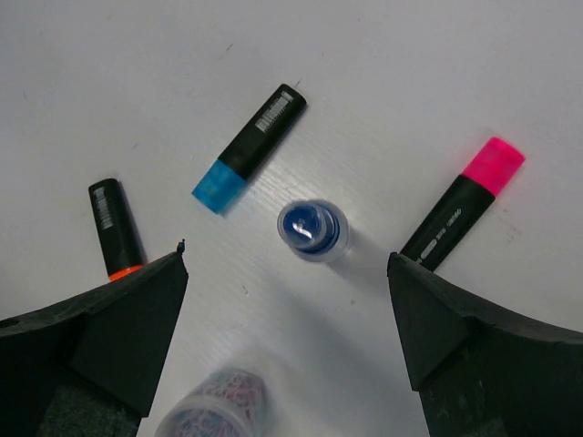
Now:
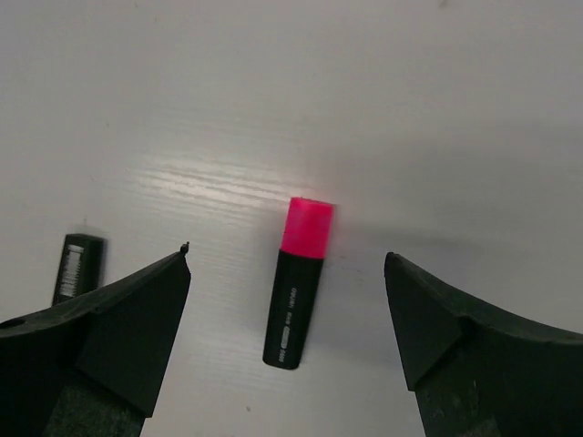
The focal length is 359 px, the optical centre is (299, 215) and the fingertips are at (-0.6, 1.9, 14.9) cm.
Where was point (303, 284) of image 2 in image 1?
[469, 210]
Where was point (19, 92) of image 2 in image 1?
out of view
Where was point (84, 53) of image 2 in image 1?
out of view
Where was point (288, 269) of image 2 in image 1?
[455, 195]
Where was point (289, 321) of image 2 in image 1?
[439, 236]
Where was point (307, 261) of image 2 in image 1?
[483, 191]
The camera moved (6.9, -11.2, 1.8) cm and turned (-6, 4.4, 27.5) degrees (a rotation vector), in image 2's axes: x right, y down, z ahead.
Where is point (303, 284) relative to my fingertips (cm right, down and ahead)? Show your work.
Match in image 1: (469, 210)
Lens distortion: small
With the camera's turn undone = (469, 210) rotated by (6, -4.4, -27.5) degrees = (410, 104)
Disparity in y = 104 − 284 = -180 px
Pixels from centre = 104 − 215 = -111 px
Depth = (focal length × move down − pixels from centre × move ahead) ÷ disparity = (359 × (-11.2) − (-111) × 1.8) ÷ (-180) = (-4020.8 − (-199.8)) ÷ (-180) = -3821 ÷ (-180) = 21.2 cm
Right of the camera = (x − centre x) × depth ÷ focal length = (303 − 299) × 21.2 ÷ 359 = 0.2 cm
Down from the camera = (y − centre y) × depth ÷ focal length = (284 − 215) × 21.2 ÷ 359 = 4.1 cm
From the fingertips = (right, down, depth) − fingertips = (0.2, 4.1, 21.2) − (-0.6, 1.9, 14.9) = (0.8, 2.2, 6.3) cm
Between the fingers? no
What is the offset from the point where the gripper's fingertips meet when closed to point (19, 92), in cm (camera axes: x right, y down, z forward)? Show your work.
Match in image 1: out of view, so can't triangulate
Estimated depth ≈ 23.1 cm
Right of the camera ≈ -18.3 cm
Down from the camera ≈ -8.1 cm
From the fingertips = (right, down, depth) − fingertips = (-18.3, -8.1, 23.1) − (-0.6, 1.9, 14.9) = (-17.7, -10.0, 8.2) cm
Between the fingers? no
